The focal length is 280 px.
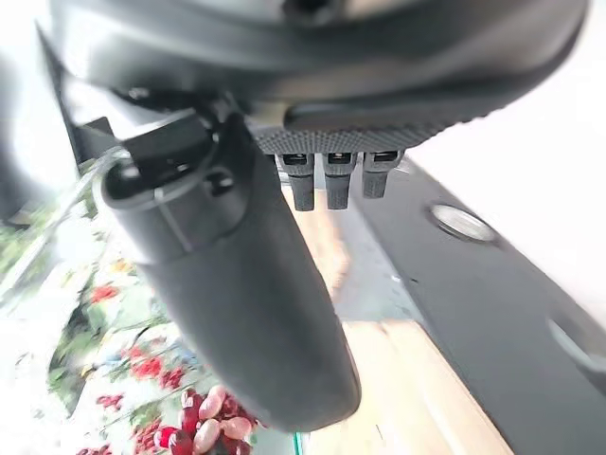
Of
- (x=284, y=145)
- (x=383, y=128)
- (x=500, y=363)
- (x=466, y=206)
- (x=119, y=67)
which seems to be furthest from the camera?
(x=466, y=206)

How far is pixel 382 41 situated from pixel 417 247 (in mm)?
649

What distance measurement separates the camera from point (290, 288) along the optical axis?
6.7 centimetres

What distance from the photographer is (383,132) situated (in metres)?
0.077

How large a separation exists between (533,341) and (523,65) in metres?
0.584

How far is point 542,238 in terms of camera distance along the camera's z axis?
656 mm

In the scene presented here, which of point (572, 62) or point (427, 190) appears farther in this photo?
point (427, 190)

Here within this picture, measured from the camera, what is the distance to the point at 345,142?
94mm

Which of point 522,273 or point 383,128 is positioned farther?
point 522,273

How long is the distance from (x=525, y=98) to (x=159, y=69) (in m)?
0.911

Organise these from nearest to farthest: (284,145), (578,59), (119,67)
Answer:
1. (119,67)
2. (284,145)
3. (578,59)

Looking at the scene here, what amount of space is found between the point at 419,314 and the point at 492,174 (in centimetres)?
51.6

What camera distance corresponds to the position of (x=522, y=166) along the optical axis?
70.2 centimetres

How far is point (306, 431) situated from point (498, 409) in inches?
16.54

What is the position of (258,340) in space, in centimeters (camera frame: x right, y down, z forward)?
(-1.0, 2.5, 6.7)

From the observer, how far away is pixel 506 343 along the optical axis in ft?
1.512

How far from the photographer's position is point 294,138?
88mm

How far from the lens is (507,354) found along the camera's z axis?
1.455 feet

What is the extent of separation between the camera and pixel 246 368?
0.071 m

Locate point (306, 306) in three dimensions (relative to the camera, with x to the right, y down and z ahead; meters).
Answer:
(0.001, 0.018, 0.071)

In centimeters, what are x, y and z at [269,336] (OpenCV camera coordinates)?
(-0.8, 2.5, 6.7)

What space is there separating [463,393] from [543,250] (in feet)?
1.561

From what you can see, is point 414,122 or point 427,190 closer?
point 414,122
